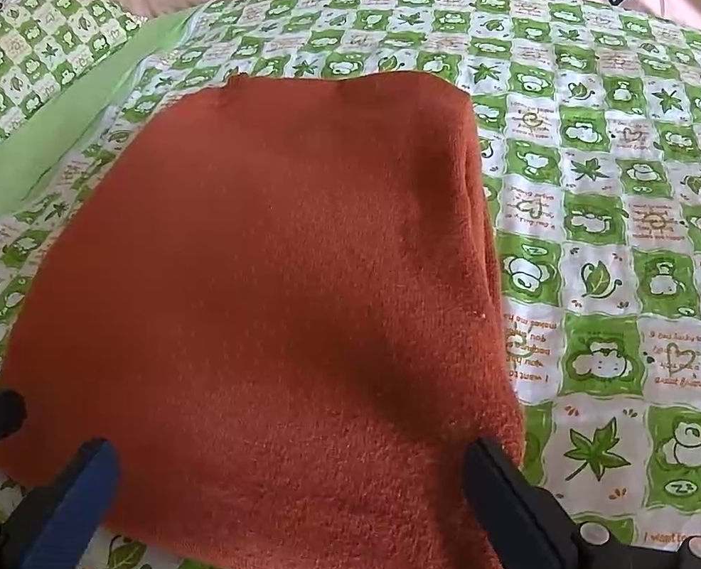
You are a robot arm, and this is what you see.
Question: Depth estimate for the point at <498, 486>, please.
a. 17 centimeters
b. 5 centimeters
c. 3 centimeters
d. 9 centimeters
Answer: d

Question: How far is the point at <75, 472> from where the picture was taken?
a. 17 centimeters
b. 8 centimeters
Answer: b

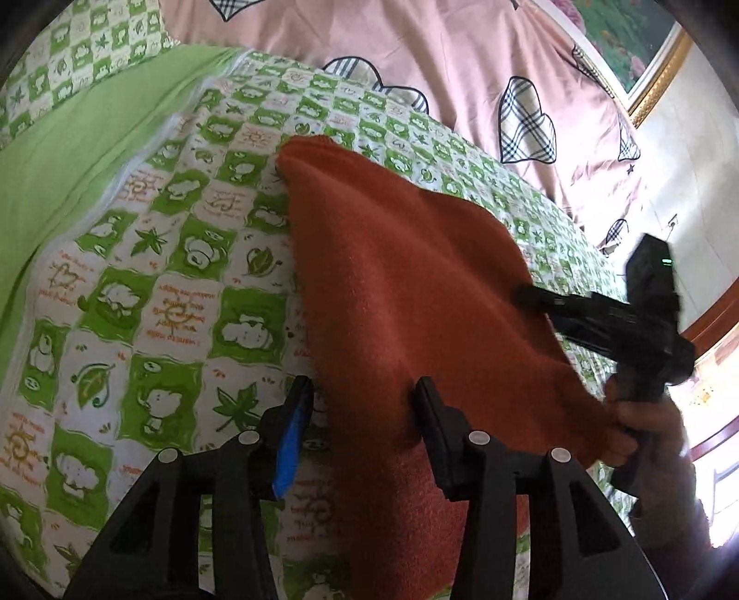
Question: Depth estimate for the point at <590, 244>, please.
a. 15 centimeters
b. 7 centimeters
c. 62 centimeters
d. 30 centimeters
Answer: c

Question: How far is the point at <596, 288> from where the picture was taken?
a. 47 centimeters
b. 14 centimeters
c. 26 centimeters
Answer: a

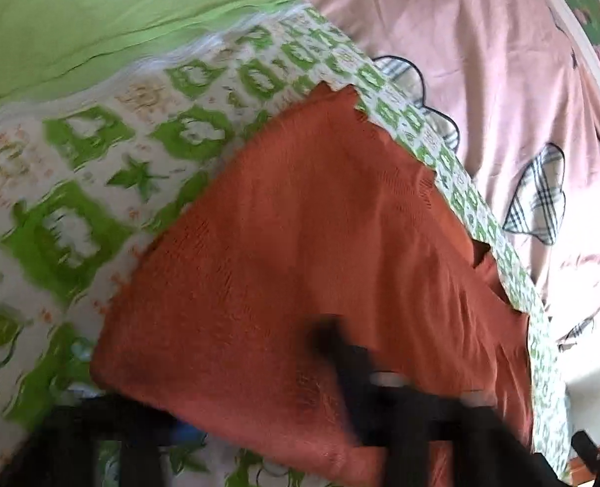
Question: Depth estimate for the point at <497, 145>, please.
a. 42 centimeters
b. 24 centimeters
c. 7 centimeters
d. 13 centimeters
Answer: a

Question: How far is the point at <367, 108> from where the picture was taken?
a. 7 centimeters
b. 32 centimeters
c. 3 centimeters
d. 15 centimeters
Answer: b

